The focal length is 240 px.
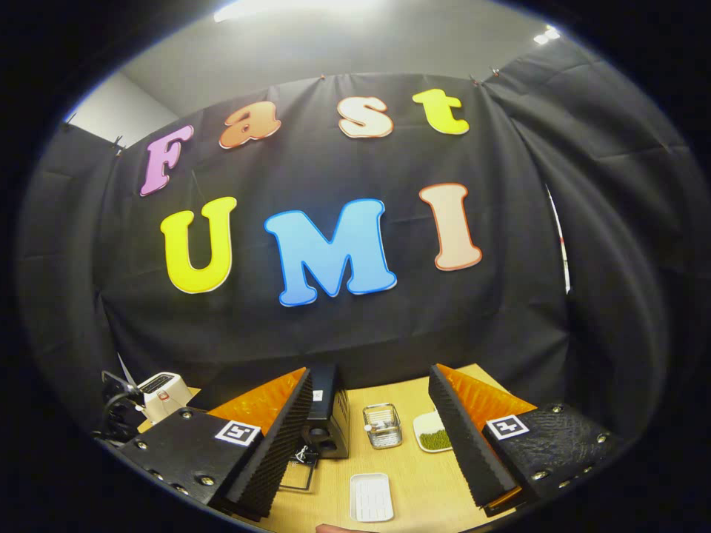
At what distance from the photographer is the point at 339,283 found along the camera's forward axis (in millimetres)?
654

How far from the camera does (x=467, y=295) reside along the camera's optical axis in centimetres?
66.3

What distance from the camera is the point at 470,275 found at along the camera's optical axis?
66.3 centimetres

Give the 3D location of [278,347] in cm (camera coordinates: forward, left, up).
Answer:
(64.6, 23.4, -27.3)

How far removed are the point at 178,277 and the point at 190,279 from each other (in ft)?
0.193

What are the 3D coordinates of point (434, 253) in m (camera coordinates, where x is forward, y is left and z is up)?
(0.661, -0.229, 0.043)

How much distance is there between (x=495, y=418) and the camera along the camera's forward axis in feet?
0.215

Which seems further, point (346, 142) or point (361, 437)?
point (346, 142)

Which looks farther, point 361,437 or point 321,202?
point 321,202

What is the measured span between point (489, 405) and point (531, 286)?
29.12 inches

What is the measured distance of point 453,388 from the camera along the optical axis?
0.102 m

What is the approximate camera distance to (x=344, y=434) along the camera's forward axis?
0.383m

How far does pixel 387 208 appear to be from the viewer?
0.656 m

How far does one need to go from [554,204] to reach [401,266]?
59.7 cm

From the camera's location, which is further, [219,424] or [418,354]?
[418,354]

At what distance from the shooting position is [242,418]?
7.5 centimetres

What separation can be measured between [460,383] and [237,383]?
0.567m

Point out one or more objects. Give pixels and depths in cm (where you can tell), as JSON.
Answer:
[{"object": "oven", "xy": [327, 411], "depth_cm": 34.8}, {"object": "tray", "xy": [370, 497]}]
